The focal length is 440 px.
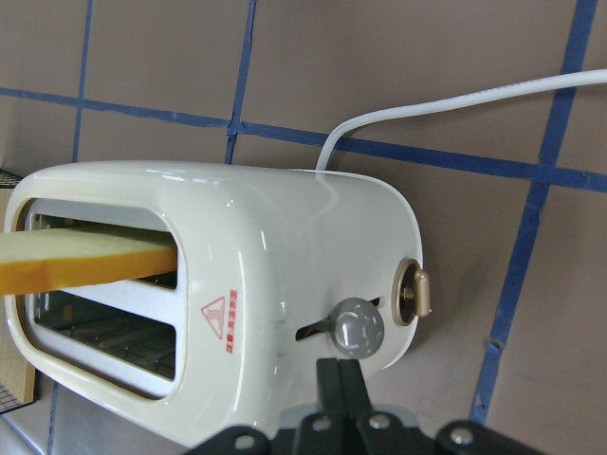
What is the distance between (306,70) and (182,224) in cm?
20.4

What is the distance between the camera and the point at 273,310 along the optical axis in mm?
166

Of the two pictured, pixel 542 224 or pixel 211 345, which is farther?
pixel 542 224

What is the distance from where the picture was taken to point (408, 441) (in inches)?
4.20

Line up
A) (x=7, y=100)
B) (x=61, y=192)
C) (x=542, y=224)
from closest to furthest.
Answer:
(x=61, y=192), (x=542, y=224), (x=7, y=100)

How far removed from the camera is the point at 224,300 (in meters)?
0.172

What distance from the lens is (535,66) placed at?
25.4 centimetres

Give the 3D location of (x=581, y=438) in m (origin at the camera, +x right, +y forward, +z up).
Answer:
(0.157, 0.248, -0.120)

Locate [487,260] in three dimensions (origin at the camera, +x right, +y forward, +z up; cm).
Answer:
(11.2, 27.2, -2.0)

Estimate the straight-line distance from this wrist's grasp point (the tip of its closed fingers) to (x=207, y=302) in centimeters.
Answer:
6.1

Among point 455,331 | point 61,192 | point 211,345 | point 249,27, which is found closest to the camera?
point 211,345

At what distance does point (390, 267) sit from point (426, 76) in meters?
0.135

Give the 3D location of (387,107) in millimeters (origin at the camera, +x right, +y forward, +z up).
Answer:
(57, 305, 83)

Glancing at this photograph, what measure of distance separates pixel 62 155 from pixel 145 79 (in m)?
0.175

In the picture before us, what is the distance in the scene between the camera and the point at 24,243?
0.689ft

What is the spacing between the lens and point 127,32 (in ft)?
1.507

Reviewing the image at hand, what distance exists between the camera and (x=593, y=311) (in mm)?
243

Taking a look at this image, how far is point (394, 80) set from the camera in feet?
0.988

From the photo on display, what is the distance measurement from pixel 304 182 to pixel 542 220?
14.4 centimetres

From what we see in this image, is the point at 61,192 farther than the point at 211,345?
Yes

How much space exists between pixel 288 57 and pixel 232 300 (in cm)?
24.2

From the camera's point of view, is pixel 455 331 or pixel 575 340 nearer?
pixel 575 340

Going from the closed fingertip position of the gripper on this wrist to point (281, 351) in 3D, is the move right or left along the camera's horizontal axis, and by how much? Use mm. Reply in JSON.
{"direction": "left", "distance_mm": 21}

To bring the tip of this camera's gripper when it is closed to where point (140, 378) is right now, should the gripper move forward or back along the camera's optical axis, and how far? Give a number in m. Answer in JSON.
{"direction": "forward", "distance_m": 0.052}

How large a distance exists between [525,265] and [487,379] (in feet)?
0.249

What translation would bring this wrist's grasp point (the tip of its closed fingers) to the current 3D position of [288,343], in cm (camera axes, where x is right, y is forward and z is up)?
(-1.8, 0.9, 1.3)

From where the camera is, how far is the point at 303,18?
0.340m
